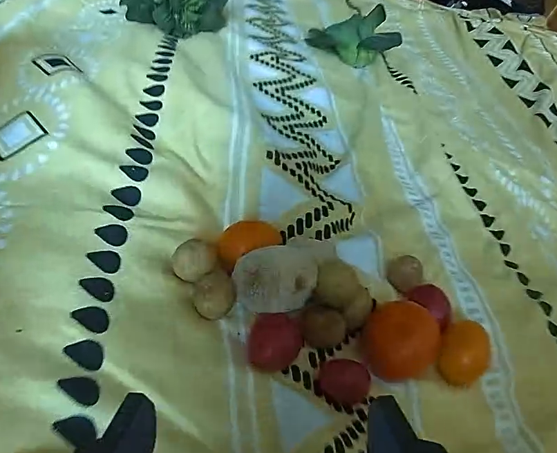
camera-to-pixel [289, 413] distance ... 18.0cm
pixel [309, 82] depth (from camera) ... 43.2cm
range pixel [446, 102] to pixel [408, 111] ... 14.1cm
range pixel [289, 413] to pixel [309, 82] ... 34.7cm
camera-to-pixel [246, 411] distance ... 17.2cm
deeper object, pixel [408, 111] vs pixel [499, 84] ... Pixel [499, 84]
